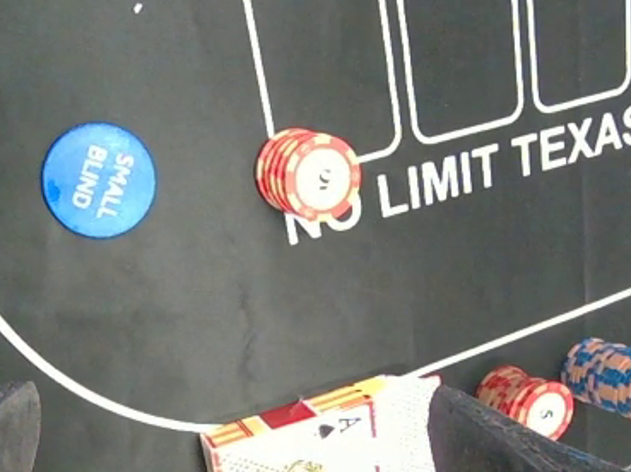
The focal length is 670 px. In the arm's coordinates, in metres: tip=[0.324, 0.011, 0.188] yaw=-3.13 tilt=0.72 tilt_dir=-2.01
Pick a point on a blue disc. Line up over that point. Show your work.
Blue disc: at (100, 182)
Where the gripper would land: (100, 275)
Error right in the picture ≈ 0.001 m
Error up in the picture ≈ 0.042 m
Picture right, in the arm's axes = (cos(yaw), sin(yaw)) = (cos(-3.13), sin(-3.13)) = (-1.000, -0.012)
Picture up, in the arm's axes = (-sin(yaw), cos(yaw)) = (0.012, -1.000)
Move = error right × picture right + error up × picture up = 0.001 × (-1.000, -0.012) + 0.042 × (0.012, -1.000) = (0.000, -0.042) m
Target = tip + move = (0.324, 0.011) + (0.000, -0.042) = (0.324, -0.031) m
Distance to move = √(0.000² + (-0.042)²) = 0.042 m
Lined up already (within 0.02 m)? 0.042 ≥ 0.02, so no
